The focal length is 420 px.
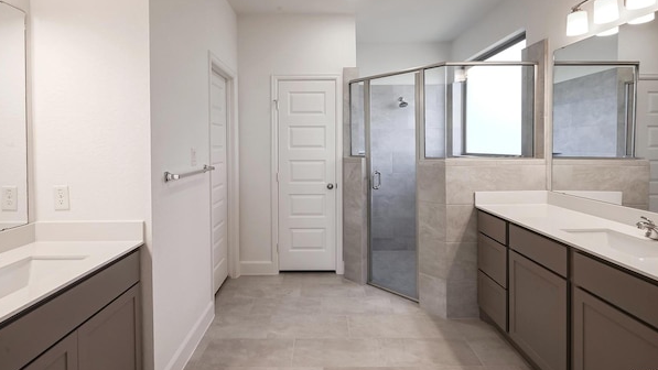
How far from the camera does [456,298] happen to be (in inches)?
130

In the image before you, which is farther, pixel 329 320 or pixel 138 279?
pixel 329 320

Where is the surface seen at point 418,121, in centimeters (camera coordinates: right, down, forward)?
(75, -53, 359)

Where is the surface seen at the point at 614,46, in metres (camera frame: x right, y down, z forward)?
(1.66, -0.80, 2.50)

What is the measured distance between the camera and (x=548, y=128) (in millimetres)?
3274

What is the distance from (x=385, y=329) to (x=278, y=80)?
2.69 m

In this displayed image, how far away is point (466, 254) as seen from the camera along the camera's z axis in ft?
10.8

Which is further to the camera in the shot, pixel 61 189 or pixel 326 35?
pixel 326 35

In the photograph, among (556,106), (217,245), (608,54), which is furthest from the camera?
(217,245)

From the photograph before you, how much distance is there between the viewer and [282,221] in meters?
4.50

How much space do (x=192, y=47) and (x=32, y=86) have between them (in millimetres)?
1023

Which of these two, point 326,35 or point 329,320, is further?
point 326,35

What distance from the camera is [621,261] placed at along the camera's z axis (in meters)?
1.66

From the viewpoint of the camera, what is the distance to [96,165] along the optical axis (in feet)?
6.68

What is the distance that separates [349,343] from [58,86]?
2295 millimetres

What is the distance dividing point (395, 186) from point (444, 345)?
4.77 feet

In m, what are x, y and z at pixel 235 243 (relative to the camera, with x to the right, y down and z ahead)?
(-0.98, 0.62, 4.40)

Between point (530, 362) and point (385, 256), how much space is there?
1676 mm

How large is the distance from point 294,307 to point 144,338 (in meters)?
1.61

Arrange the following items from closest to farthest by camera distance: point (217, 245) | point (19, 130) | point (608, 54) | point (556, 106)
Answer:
point (19, 130) → point (608, 54) → point (556, 106) → point (217, 245)

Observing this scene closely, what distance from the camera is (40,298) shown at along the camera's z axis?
4.26 ft

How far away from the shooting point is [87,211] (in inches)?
80.6

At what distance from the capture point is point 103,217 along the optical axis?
80.7 inches
